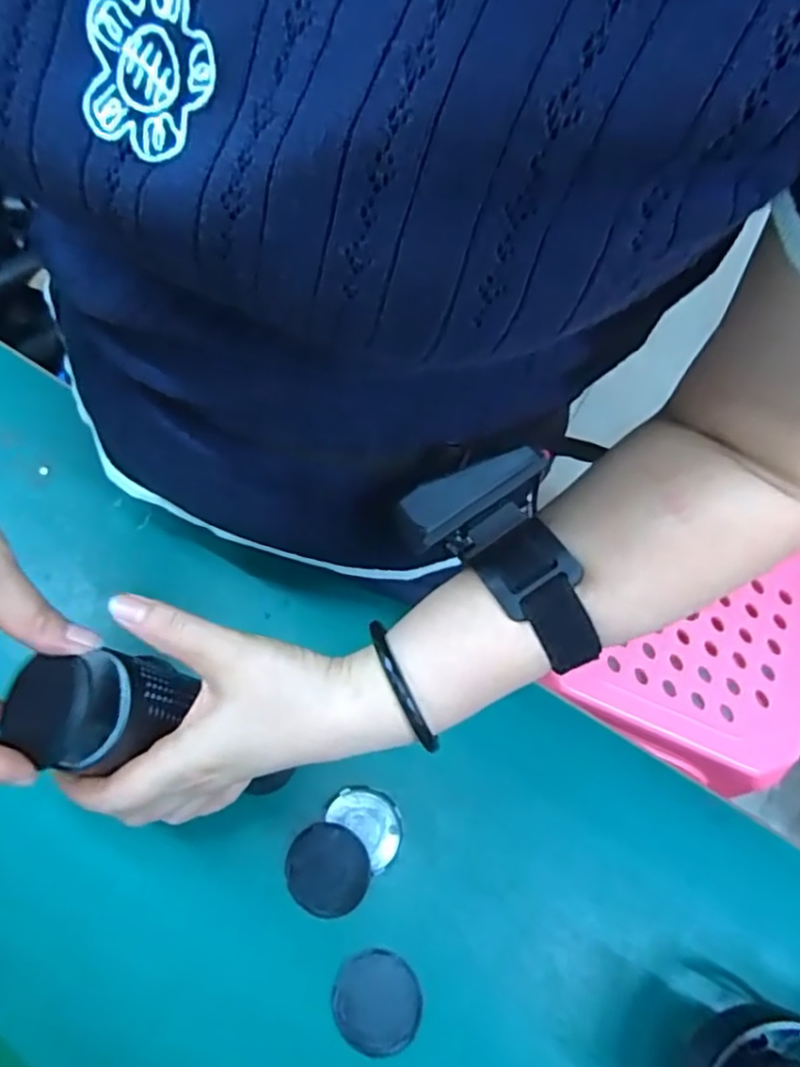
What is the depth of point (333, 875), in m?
0.412
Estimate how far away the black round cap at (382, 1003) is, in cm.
39.0
